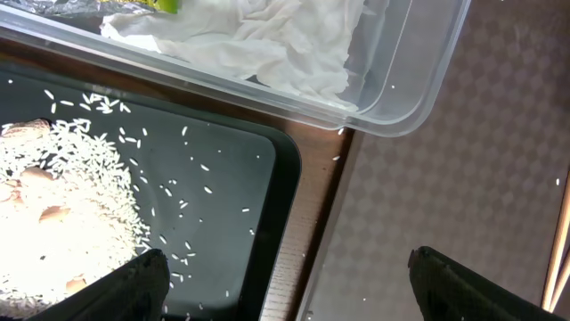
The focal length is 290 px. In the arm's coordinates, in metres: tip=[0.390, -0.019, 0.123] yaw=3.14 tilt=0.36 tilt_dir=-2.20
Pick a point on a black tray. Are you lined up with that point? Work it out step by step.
Black tray: pixel (231, 205)
Spot straight below the gripper: (249, 177)
Offset right in the picture ~ -0.014 m
Offset up in the picture ~ -0.021 m
Picture right, in the arm's axes = (cos(yaw), sin(yaw)) = (cos(3.14), sin(3.14)) = (-1.000, 0.002)
Picture up, in the arm's axes = (-sin(yaw), cos(yaw)) = (-0.002, -1.000)
Move = offset right * picture right + offset up * picture up = -0.014 * (-1.000, 0.002) + (-0.021) * (-0.002, -1.000) = (0.014, 0.021) m
New position = tip + move = (0.390, -0.019) + (0.014, 0.021) = (0.404, 0.002) m
Distance to move = sqrt(0.014**2 + 0.021**2) = 0.025 m
Lined up (within 0.02 m)? 0.025 >= 0.02, so no
